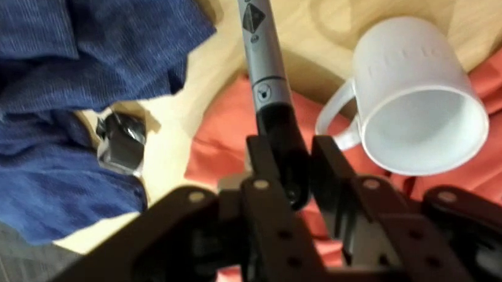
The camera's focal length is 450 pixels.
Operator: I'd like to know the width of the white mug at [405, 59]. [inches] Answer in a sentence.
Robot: The span of the white mug at [405, 59] from edge to edge is 4.6in.
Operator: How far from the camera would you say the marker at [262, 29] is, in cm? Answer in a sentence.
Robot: From the lens, the marker at [262, 29] is about 21.5cm away.
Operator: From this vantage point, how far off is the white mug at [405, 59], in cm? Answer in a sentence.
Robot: Measured from the camera, the white mug at [405, 59] is 35.0cm away.
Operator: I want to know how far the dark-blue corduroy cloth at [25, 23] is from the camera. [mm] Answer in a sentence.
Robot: The estimated depth of the dark-blue corduroy cloth at [25, 23] from the camera is 438mm.
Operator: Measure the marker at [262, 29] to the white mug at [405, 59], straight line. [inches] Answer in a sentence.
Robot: Measured point to point, the marker at [262, 29] and the white mug at [405, 59] are 7.3in apart.
